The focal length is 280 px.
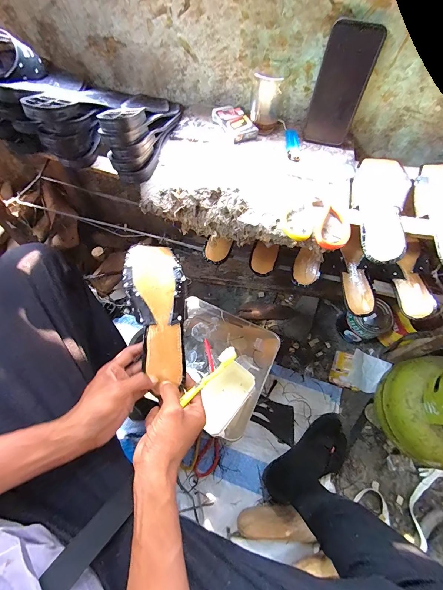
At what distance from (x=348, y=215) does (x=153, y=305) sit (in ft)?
1.14

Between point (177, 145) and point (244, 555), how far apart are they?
622 millimetres

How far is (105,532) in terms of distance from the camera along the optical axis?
0.33 m

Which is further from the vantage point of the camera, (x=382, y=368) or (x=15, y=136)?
(x=382, y=368)

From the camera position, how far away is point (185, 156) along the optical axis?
0.51 m

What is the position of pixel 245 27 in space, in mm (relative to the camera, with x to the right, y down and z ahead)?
(38, -429, 450)

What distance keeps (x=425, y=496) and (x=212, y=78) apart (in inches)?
42.59

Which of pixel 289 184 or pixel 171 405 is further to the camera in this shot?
pixel 289 184

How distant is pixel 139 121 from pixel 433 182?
19.52 inches

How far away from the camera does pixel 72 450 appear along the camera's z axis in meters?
0.33

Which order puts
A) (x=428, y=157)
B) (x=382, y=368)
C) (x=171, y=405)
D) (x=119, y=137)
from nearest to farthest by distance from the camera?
(x=171, y=405) < (x=119, y=137) < (x=428, y=157) < (x=382, y=368)

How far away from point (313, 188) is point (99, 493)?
22.09 inches

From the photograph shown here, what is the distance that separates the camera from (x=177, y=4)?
17.41 inches

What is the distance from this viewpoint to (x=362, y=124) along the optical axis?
0.53 metres

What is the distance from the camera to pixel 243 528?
632mm

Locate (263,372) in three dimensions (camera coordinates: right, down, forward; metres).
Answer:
(0.085, 0.158, 0.575)

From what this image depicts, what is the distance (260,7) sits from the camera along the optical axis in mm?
425

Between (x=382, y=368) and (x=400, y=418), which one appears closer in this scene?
(x=400, y=418)

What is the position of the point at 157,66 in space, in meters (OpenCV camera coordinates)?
(-0.121, -0.434, 0.532)

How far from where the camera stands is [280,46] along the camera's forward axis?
18.02 inches

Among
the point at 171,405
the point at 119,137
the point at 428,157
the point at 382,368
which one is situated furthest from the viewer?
the point at 382,368

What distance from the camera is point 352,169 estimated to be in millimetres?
500
